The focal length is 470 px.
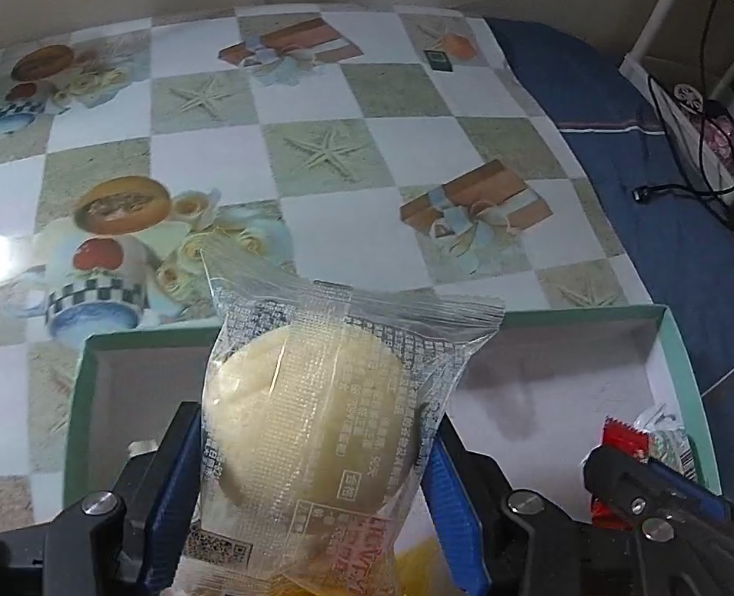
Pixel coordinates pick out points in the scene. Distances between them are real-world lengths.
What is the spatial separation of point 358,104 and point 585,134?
187 mm

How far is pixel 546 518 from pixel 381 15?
0.374 metres

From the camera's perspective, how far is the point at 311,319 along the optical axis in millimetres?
117

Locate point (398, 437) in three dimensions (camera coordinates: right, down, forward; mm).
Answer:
(7, 31, 103)

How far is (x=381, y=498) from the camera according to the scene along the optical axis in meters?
0.099

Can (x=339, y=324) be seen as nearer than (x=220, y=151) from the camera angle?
Yes

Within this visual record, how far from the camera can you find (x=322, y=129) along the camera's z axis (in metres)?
0.268

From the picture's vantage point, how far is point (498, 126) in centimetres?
30.6

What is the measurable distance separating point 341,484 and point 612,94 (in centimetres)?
44.9

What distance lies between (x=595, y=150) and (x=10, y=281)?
0.396m

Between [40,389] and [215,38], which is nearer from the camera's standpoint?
[40,389]

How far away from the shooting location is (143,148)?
0.235 m

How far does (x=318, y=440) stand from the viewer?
97mm

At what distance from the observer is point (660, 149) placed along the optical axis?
1.189 ft

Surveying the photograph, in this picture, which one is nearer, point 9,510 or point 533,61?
point 9,510

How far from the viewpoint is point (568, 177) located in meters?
0.297

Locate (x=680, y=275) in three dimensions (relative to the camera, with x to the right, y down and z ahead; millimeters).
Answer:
(228, -15, 287)

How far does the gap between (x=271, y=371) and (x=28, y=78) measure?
0.314m

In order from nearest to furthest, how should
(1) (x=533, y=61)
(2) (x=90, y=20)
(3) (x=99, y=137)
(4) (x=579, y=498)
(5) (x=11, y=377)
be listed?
(5) (x=11, y=377) → (4) (x=579, y=498) → (3) (x=99, y=137) → (2) (x=90, y=20) → (1) (x=533, y=61)

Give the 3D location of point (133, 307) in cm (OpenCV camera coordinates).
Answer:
(-10.3, 0.4, 19.2)

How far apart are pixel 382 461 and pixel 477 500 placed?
0.026m

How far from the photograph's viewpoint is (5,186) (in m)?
0.203

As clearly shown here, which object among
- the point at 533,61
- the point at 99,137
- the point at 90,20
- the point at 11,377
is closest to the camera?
the point at 11,377
